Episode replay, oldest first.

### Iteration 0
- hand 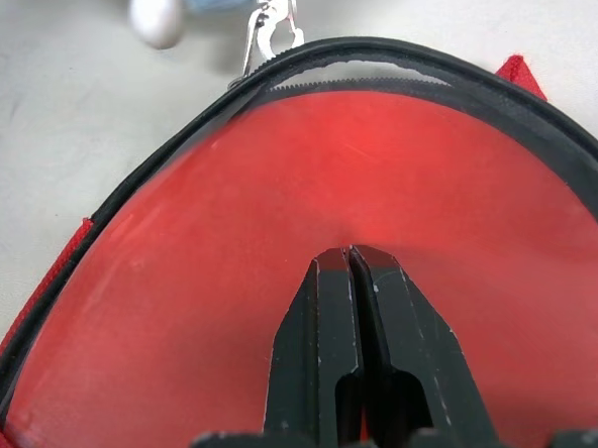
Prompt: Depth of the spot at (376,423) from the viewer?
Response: approximately 64mm

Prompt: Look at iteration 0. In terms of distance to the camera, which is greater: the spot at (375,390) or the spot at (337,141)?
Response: the spot at (337,141)


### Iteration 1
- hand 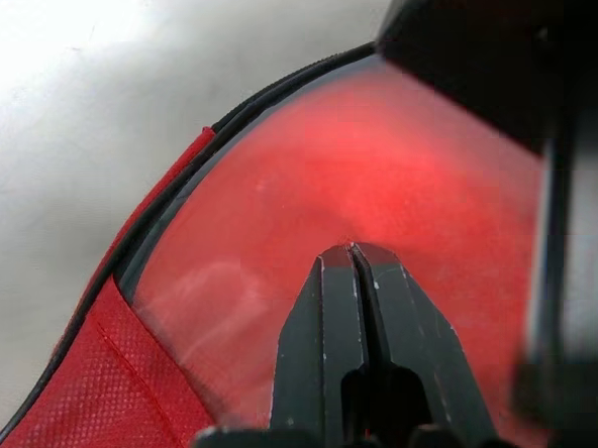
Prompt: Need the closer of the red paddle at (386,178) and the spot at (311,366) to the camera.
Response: the spot at (311,366)

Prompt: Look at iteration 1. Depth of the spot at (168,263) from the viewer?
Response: approximately 117mm

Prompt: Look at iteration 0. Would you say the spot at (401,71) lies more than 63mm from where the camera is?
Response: yes

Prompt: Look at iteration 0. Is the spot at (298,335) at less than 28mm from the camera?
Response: no

